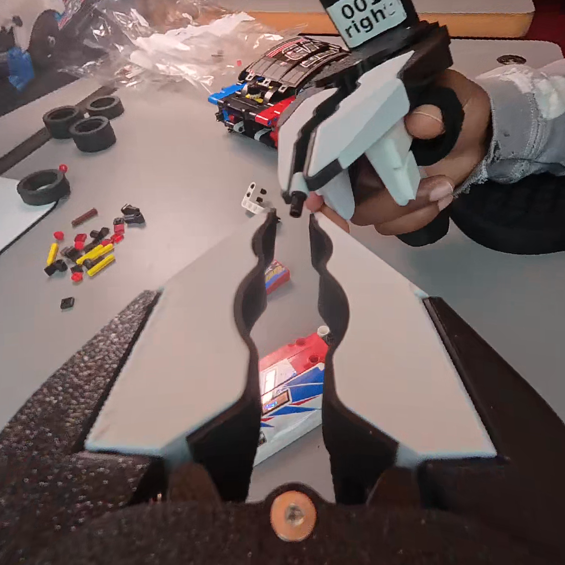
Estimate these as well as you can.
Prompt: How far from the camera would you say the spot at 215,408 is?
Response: 71 millimetres

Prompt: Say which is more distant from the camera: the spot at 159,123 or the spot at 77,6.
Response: the spot at 77,6

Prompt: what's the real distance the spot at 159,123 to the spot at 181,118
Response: 27 millimetres

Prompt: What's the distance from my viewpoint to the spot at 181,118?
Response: 479 millimetres

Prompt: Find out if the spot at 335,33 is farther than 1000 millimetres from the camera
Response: no

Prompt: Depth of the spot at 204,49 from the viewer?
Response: 549 millimetres

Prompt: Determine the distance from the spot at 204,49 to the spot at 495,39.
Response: 430 millimetres

